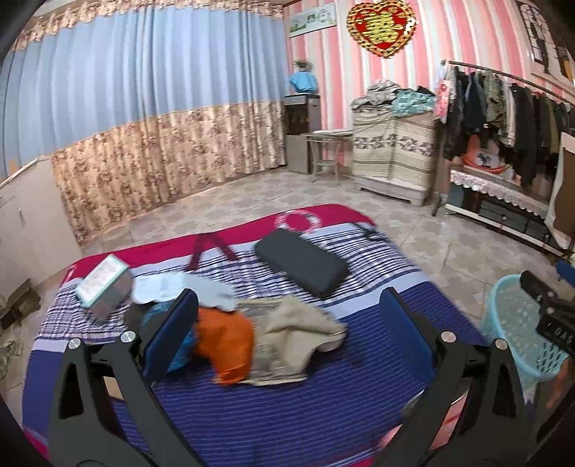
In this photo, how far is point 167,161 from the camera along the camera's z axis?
1978 mm

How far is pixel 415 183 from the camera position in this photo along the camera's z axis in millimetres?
1650

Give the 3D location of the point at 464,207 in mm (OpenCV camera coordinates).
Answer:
(1509, -183, 1445)

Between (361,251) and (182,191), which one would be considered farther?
(182,191)

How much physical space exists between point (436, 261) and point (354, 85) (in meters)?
2.065

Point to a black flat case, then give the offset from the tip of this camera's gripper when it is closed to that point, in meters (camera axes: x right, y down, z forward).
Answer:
(302, 266), offset (0.023, 0.022, 0.207)

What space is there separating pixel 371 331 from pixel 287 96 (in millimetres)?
2844

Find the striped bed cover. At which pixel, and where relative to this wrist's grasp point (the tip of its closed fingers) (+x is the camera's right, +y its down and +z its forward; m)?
[323,413], offset (0.036, 0.146, 0.029)

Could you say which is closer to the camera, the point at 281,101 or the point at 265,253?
the point at 265,253

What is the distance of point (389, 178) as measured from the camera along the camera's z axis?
1.802 meters

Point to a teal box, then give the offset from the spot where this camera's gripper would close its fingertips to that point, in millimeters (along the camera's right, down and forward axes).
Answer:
[104, 287], offset (-288, 58, 123)

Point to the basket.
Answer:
[510,323]

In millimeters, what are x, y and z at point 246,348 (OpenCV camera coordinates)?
(-43, 128, 210)

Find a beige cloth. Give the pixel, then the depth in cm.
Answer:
[291,331], 22.2 cm

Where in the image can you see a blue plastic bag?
(158, 311)

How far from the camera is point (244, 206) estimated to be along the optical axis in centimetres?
192.2

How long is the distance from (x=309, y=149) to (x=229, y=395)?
2.672 m

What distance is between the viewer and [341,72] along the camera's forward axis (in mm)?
2080

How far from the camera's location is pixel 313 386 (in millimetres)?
188

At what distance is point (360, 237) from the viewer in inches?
15.95

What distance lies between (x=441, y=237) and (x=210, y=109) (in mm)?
2497

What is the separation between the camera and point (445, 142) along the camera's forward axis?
4.156 feet

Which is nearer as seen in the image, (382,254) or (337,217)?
(382,254)
